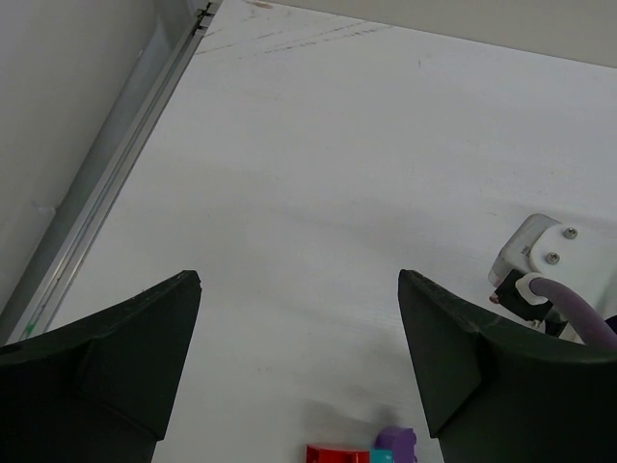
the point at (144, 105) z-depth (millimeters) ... 456
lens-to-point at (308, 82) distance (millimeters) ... 477
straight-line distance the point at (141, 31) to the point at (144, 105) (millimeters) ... 175
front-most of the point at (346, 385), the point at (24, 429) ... point at (24, 429)
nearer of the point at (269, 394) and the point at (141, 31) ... point at (269, 394)
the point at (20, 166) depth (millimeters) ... 385
